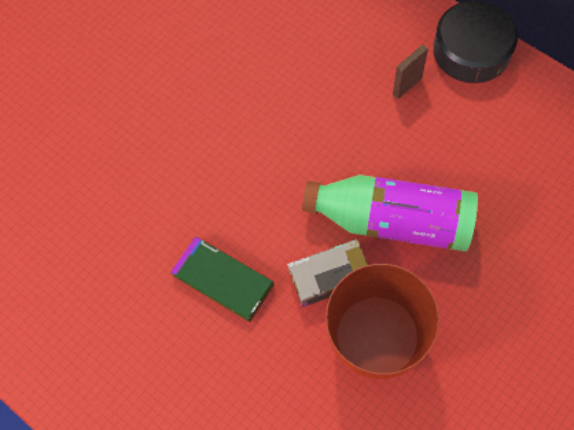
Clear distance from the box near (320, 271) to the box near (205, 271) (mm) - 18 millimetres
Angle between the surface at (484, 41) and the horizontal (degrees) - 0°
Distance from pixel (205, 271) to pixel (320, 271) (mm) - 112 millimetres
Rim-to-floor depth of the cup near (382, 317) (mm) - 79 millimetres
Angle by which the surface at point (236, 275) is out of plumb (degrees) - 90°
